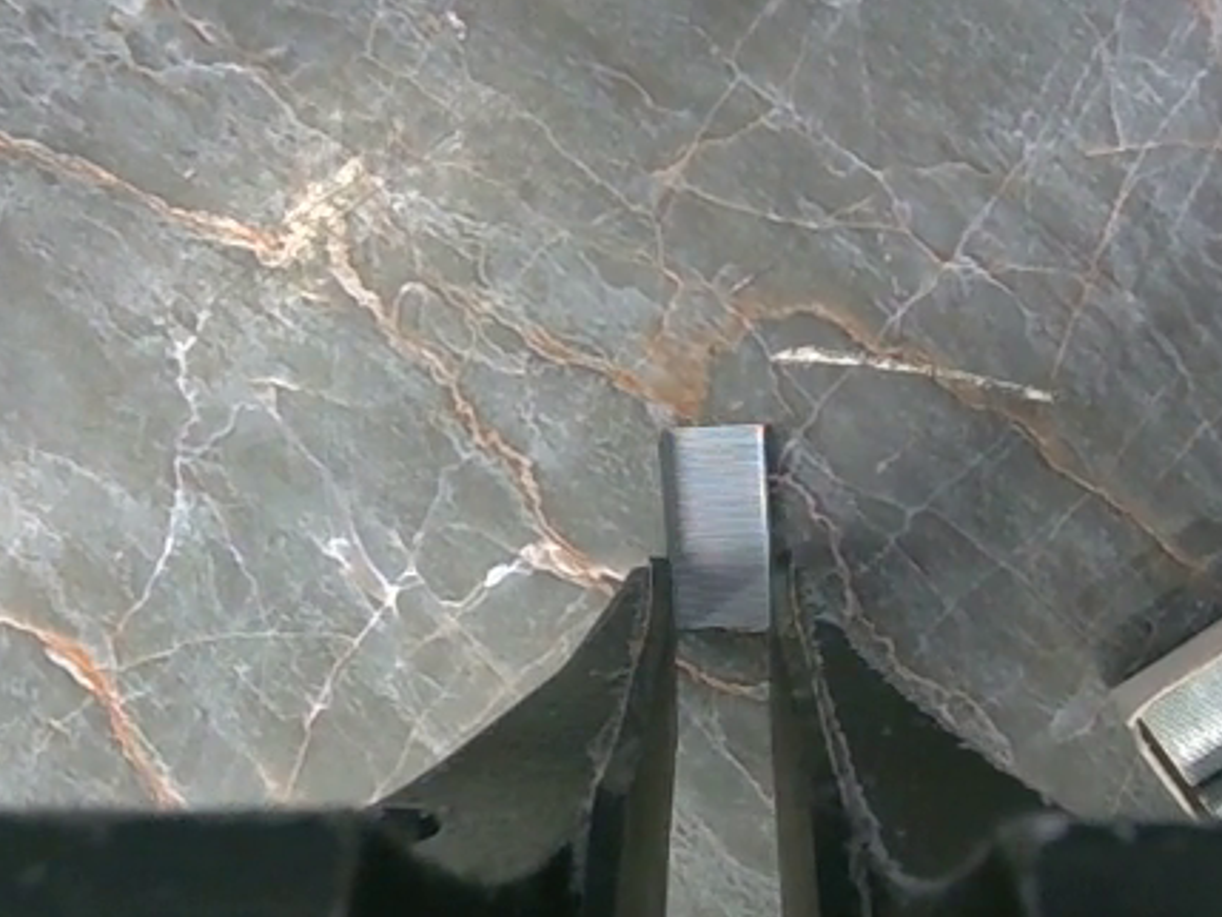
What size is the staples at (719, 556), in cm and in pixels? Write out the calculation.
Real span ≈ 2.5 cm
Edge pixels: (712, 428), (724, 630)
Span in the image = √((724 − 712)² + (630 − 428)²) = 202 px
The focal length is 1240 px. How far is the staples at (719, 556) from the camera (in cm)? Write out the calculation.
Distance = focal length × real span ÷ span in the image = 1240 × 2.5 ÷ 202 = 15.3 cm
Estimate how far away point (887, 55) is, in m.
0.140
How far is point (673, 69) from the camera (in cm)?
14.2
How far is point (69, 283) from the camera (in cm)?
15.2
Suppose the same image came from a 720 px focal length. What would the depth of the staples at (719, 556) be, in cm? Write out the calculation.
Distance = focal length × real span ÷ span in the image = 720 × 2.5 ÷ 202 = 8.9 cm
